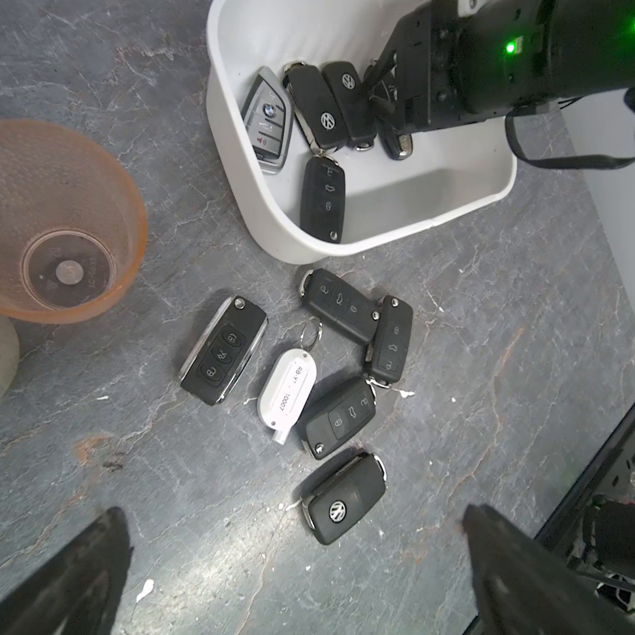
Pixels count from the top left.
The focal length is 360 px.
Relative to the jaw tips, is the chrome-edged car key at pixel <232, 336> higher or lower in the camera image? The chrome-edged car key at pixel <232, 336> is higher in the camera image.
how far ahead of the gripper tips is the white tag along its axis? The approach depth from the fingertips to the white tag is about 14 cm.
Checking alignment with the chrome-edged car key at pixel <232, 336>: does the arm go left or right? With the gripper as reference, the chrome-edged car key at pixel <232, 336> sits to the left.
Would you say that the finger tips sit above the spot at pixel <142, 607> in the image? Yes.
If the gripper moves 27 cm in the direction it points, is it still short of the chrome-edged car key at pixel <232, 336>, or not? no
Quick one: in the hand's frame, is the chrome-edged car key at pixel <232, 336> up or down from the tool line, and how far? The up/down offset of the chrome-edged car key at pixel <232, 336> from the tool axis, in the end effector's frame, is 2 cm down.
